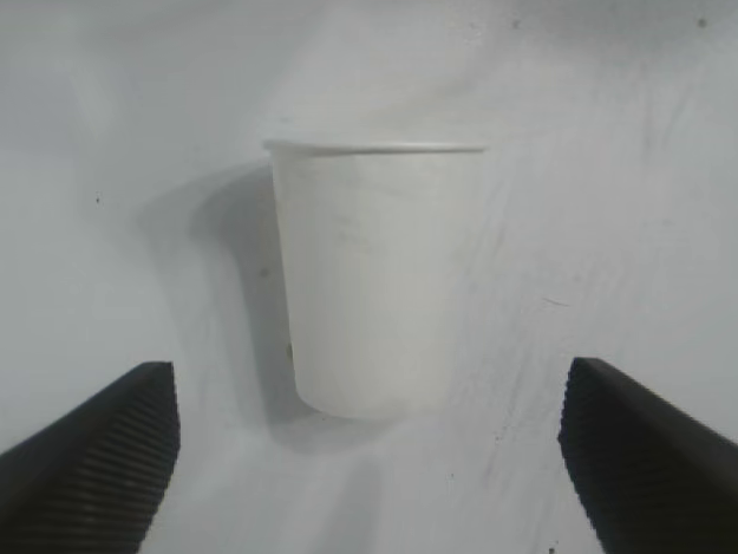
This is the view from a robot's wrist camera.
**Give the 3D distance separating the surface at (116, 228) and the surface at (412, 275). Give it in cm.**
11.3 cm

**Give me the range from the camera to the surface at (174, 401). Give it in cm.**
12.3 cm

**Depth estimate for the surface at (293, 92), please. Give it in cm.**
21.6 cm

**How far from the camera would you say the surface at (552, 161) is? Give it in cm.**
22.4 cm

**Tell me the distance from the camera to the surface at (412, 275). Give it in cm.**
16.5 cm

